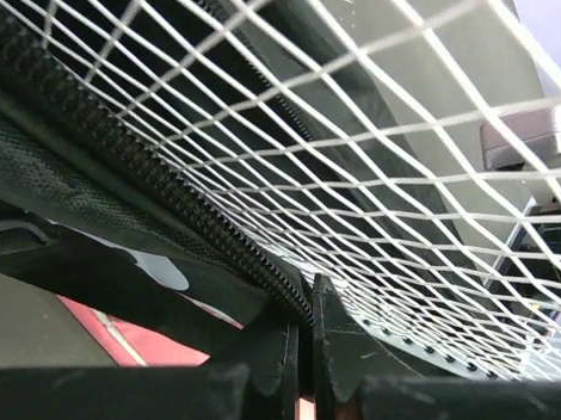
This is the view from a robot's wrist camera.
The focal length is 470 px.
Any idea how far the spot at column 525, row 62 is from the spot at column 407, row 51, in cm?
Just about 26.9 cm.
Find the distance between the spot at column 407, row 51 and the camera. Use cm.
I'd estimate 43.6 cm.
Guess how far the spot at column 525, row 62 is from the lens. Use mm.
That's 604 mm.
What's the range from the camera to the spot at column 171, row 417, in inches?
Its depth is about 1.3 in.
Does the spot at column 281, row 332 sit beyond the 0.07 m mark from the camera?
yes
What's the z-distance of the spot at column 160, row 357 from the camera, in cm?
23.7 cm.
